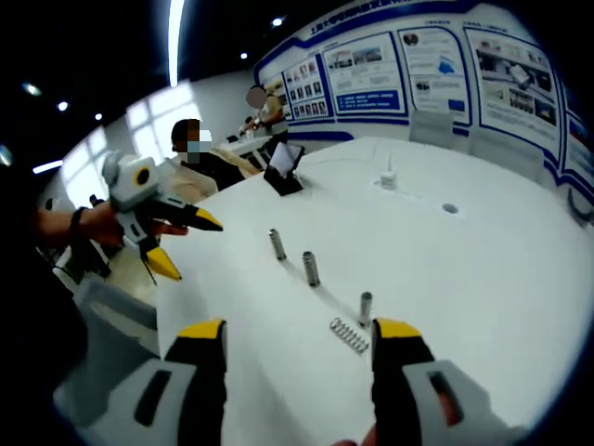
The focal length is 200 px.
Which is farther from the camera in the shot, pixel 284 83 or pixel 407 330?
pixel 284 83

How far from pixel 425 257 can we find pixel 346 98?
2.662m

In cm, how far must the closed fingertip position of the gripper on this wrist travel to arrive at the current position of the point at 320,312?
11.2

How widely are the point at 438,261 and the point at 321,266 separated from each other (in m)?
0.185

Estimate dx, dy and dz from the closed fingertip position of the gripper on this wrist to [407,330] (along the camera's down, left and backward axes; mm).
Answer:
(-10, -52, 45)

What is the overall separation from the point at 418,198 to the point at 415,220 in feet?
0.318

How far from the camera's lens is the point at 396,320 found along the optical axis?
191 millimetres

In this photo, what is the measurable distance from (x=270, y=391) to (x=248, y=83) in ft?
16.538

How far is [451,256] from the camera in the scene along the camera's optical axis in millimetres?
236

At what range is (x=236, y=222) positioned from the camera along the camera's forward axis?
0.471 meters

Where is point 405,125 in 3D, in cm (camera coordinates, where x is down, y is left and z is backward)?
(-117.4, -118.3, -173.9)

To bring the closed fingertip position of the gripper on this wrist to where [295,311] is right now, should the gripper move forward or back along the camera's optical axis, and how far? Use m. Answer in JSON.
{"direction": "forward", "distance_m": 0.110}

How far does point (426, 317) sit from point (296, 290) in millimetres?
179

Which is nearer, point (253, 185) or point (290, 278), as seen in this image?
point (290, 278)

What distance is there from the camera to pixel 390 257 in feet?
0.894

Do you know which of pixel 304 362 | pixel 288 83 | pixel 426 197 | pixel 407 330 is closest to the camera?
pixel 407 330

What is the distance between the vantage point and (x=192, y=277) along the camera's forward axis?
0.330m

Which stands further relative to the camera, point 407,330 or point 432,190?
point 432,190

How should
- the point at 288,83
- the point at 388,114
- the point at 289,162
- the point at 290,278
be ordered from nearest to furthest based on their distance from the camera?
the point at 290,278
the point at 289,162
the point at 388,114
the point at 288,83

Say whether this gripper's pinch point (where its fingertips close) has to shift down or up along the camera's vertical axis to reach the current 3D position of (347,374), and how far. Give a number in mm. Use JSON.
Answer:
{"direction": "down", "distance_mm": 86}

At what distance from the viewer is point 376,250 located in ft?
0.962

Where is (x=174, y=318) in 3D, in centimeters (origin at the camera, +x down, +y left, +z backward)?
(14.7, 20.8, -25.2)

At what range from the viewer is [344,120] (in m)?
2.420

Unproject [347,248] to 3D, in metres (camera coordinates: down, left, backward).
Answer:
(0.030, -0.078, -0.312)

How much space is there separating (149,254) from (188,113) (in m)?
4.442

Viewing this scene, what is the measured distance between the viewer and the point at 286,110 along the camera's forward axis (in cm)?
329.5

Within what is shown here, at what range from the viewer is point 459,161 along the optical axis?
0.545m
